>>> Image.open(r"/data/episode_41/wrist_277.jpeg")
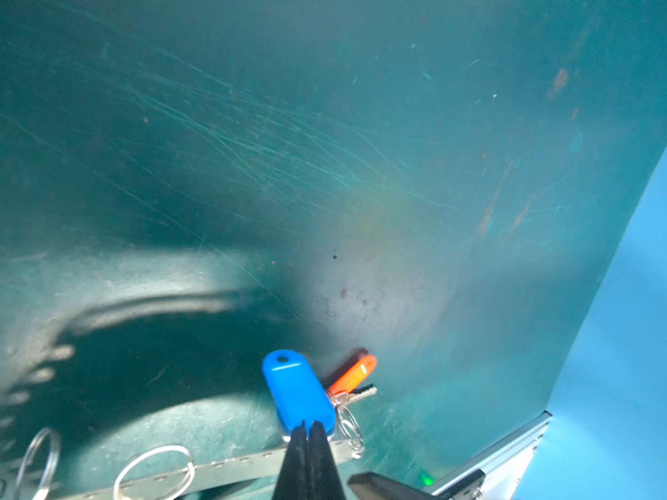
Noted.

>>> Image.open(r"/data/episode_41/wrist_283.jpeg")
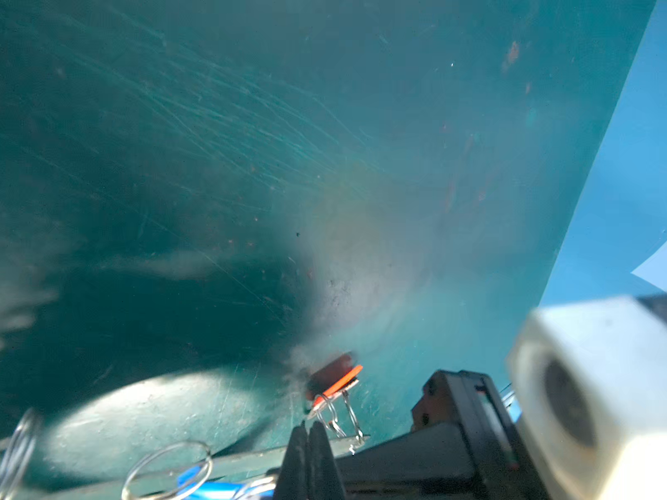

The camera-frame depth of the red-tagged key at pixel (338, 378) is 8 inches.
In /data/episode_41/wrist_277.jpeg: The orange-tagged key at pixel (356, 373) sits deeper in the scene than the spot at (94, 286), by 4 inches.
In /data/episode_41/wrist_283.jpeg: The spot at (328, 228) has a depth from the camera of 7 inches.
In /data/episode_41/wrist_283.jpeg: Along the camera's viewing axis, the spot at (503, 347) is 17 inches out.
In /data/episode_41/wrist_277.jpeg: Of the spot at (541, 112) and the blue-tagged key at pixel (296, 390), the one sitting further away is the spot at (541, 112).
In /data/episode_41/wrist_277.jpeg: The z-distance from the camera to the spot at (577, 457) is 19 inches.
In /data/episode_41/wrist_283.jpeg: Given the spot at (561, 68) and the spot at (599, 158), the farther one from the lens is the spot at (599, 158).
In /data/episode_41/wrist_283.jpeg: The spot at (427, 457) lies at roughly 4 inches from the camera.
